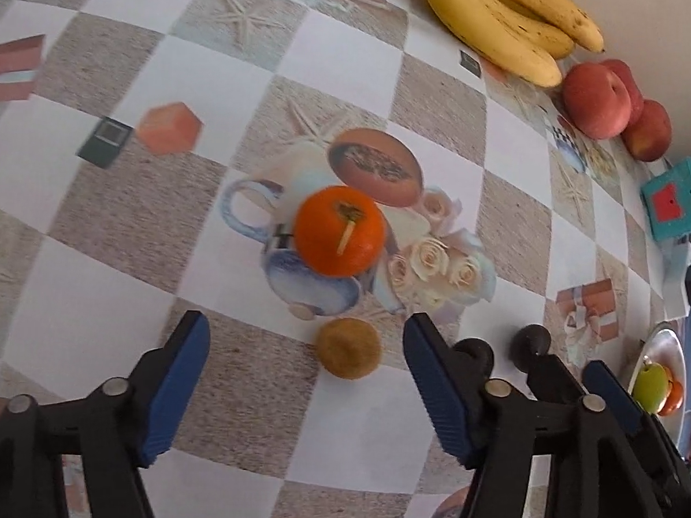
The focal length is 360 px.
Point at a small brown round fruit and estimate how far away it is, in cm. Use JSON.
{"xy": [349, 346], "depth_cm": 12.7}
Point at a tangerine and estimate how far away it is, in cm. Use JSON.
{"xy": [338, 230], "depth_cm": 12.7}
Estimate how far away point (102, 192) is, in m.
0.138
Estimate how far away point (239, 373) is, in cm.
13.1
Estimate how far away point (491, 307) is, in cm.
16.8
